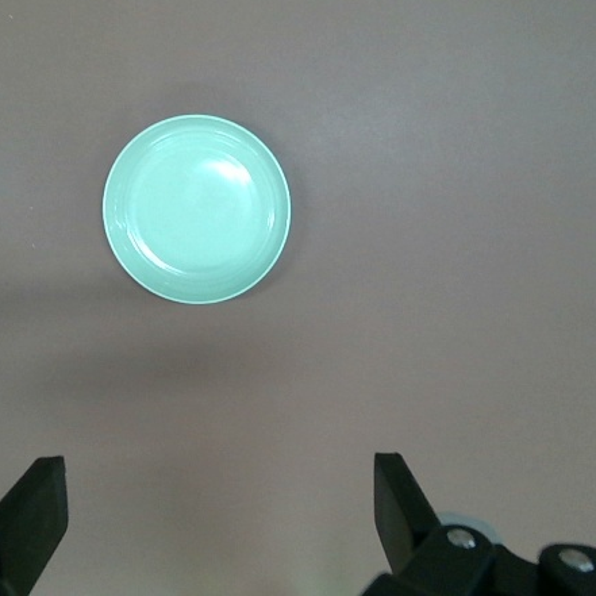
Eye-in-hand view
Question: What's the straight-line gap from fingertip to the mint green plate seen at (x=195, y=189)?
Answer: 43.6 cm.

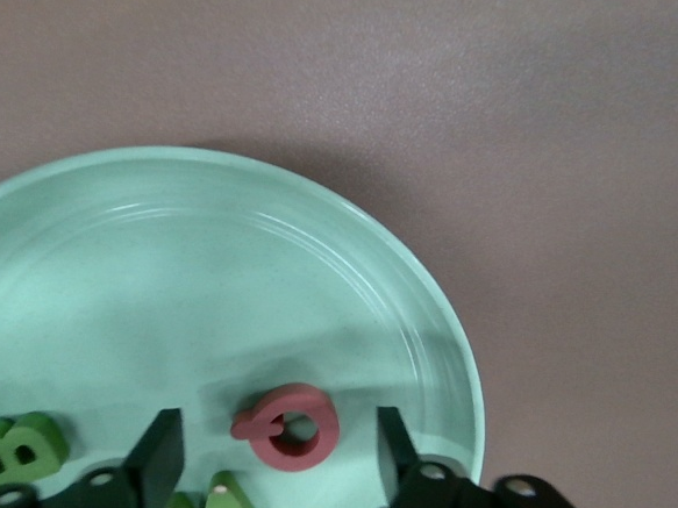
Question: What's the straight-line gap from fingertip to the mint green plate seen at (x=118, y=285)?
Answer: 7.5 cm.

